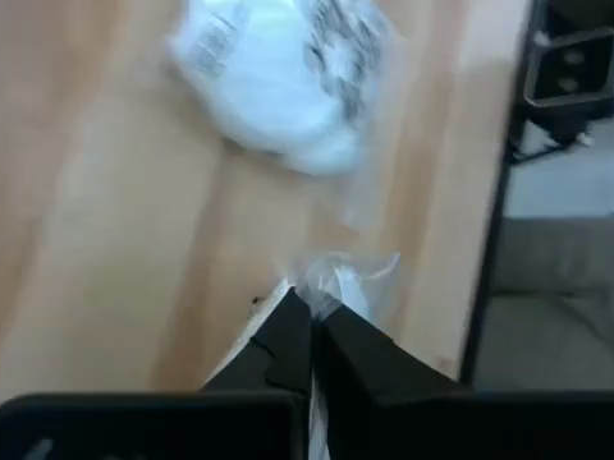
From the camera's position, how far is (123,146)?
118 millimetres

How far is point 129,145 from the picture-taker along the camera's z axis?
4.68 inches

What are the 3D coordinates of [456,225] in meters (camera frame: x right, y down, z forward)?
(0.084, -0.003, 0.244)

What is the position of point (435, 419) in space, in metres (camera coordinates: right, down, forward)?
(0.013, 0.019, 0.042)

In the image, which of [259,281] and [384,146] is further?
[384,146]

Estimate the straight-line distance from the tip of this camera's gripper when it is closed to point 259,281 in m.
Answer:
0.047

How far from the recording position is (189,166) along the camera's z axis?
132 millimetres

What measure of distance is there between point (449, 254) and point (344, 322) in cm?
17.3

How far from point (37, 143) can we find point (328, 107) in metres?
0.087

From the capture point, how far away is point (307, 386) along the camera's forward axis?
0.063 metres

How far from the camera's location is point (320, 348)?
0.087 metres

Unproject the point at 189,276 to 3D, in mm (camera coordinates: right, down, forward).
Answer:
(-39, 15, 134)

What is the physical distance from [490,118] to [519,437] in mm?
262

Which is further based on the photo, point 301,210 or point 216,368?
point 301,210

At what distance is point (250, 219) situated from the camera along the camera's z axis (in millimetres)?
149

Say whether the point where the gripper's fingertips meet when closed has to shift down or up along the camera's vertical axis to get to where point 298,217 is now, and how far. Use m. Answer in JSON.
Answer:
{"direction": "up", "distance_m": 0.025}

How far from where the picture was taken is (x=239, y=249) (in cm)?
14.7

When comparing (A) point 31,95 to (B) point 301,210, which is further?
(B) point 301,210

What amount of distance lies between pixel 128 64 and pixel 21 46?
0.028m

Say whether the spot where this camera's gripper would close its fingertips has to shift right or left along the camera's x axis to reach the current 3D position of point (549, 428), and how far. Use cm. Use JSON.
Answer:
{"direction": "right", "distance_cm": 2.0}

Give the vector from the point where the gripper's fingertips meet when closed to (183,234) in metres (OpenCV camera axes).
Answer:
(-0.041, -0.019, 0.022)

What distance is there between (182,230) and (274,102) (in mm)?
50

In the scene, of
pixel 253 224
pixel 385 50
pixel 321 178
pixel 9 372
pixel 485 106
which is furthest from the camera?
pixel 485 106

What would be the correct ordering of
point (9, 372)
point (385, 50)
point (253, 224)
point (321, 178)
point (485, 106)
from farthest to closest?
1. point (485, 106)
2. point (385, 50)
3. point (321, 178)
4. point (253, 224)
5. point (9, 372)

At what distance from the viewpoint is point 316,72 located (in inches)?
5.20

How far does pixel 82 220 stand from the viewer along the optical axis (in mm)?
111

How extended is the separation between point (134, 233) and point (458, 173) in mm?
187
